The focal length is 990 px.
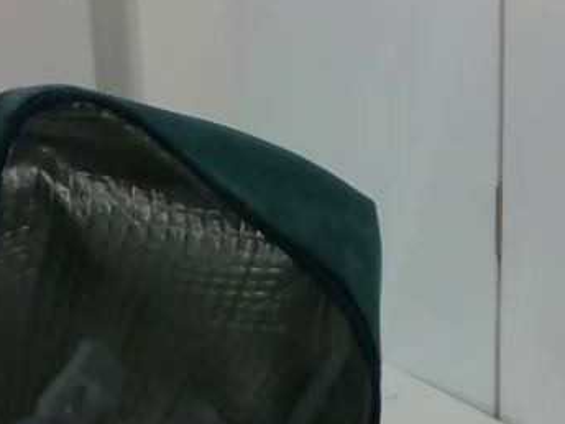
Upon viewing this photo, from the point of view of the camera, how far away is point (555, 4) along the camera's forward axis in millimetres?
516

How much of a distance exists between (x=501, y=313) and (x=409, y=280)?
3.66 inches

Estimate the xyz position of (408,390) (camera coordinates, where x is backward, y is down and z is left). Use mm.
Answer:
(-659, 120, -84)

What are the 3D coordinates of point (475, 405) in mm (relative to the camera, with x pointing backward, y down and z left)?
(-618, 122, -122)

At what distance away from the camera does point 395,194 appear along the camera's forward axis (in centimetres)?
66.8

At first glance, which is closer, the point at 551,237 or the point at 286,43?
the point at 551,237

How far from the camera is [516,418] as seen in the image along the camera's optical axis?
1.910 feet

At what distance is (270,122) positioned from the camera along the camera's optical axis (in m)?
0.82

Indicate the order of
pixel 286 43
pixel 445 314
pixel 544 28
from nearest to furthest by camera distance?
pixel 544 28 < pixel 445 314 < pixel 286 43

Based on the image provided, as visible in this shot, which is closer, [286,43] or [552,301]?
[552,301]

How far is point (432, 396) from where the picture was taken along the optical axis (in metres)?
0.65

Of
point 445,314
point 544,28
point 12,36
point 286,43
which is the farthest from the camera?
point 12,36

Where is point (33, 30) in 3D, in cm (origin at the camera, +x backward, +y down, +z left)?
(-129.3, -22.7, 31.2)

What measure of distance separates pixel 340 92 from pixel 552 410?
0.28 m

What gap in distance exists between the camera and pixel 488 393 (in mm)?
604

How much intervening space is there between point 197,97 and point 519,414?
1.601ft

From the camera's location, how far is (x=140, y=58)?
1.10 m

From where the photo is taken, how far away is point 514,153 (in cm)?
55.6

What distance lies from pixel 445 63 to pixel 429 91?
23 mm

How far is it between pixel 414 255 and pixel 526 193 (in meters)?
0.12

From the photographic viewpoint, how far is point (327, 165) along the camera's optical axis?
0.74 m

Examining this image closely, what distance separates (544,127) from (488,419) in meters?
0.19
